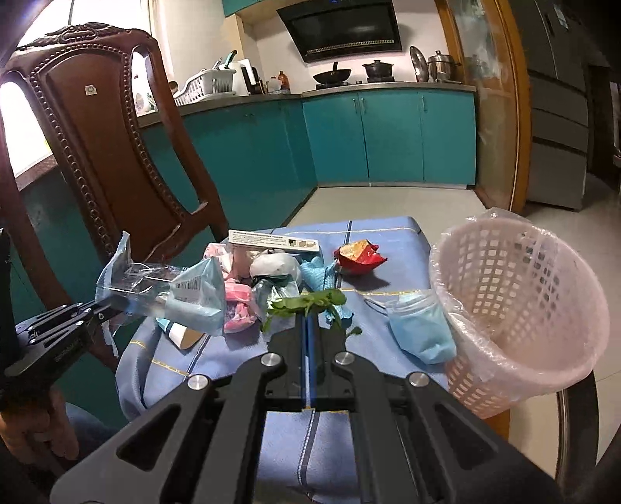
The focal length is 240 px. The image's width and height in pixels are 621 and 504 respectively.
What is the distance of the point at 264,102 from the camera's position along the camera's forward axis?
3.716 feet

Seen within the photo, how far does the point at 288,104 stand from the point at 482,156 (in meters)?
1.397

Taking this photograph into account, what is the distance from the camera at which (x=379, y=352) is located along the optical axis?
22.4cm

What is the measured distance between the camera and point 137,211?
329 mm

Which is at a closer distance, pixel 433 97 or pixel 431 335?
pixel 431 335

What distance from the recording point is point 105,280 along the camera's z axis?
127 millimetres

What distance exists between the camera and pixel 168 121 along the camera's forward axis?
427 millimetres

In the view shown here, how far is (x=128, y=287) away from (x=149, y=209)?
293 mm

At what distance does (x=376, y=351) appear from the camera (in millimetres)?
226

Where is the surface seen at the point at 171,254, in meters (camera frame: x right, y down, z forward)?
(-0.241, 0.003, 0.375)

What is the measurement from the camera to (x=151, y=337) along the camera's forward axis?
0.282 metres

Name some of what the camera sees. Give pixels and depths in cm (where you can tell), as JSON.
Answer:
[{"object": "red snack wrapper", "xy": [359, 256], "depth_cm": 31.9}, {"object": "blue face mask", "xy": [419, 330], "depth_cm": 19.0}, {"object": "paper cup", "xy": [183, 335], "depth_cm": 26.0}, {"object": "white box", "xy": [272, 240], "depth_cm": 32.0}, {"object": "pink mesh trash basket", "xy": [520, 310]}, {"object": "carved wooden chair", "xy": [97, 155]}]

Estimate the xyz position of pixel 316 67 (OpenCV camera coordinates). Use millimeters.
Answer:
(85, -1719, 1729)

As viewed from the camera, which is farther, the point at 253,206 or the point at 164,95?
the point at 253,206

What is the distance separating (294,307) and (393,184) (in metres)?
1.832

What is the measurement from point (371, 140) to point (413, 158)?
1.108 feet

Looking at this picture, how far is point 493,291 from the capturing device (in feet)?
1.112

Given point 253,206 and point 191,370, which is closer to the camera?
point 191,370
